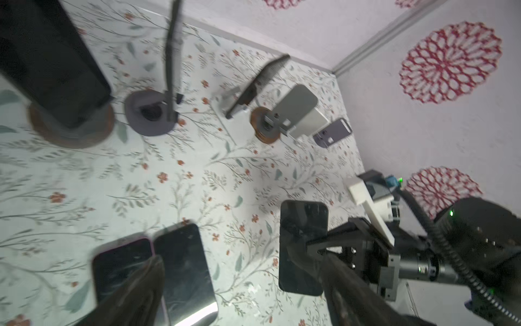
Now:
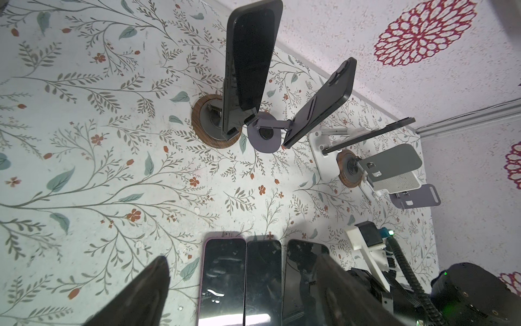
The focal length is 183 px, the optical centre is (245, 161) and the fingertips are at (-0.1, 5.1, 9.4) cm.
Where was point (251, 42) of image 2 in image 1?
out of view
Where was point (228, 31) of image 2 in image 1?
out of view
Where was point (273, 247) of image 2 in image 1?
[188, 232]
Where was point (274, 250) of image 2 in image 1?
[190, 235]
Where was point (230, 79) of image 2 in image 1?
out of view
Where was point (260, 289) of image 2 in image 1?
[182, 280]
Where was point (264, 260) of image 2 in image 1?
[179, 250]
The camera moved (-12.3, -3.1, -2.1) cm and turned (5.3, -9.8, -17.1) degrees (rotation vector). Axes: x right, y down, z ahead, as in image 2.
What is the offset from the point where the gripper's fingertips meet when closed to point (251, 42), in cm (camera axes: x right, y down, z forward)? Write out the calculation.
Match in image 1: out of view, so can't triangulate
Estimated depth ≈ 17.9 cm
Right of the camera ≈ 0.7 cm
Down from the camera ≈ -10.9 cm
From the fingertips = (right, down, depth) - fingertips = (0.7, -10.9, 17.9) - (-0.1, 5.1, 9.4) = (0.8, -16.0, 8.5) cm
Would closing now pinch that exact spot? no
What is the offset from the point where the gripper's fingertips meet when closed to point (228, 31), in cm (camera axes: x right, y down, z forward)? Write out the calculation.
Match in image 1: out of view, so can't triangulate
Estimated depth ≈ 15.7 cm
Right of the camera ≈ -1.4 cm
Down from the camera ≈ -10.5 cm
From the fingertips = (right, down, depth) - fingertips = (-1.4, -10.5, 15.7) - (-0.1, 5.1, 9.4) = (-1.3, -15.6, 6.3) cm
Would closing now pinch that exact spot? no
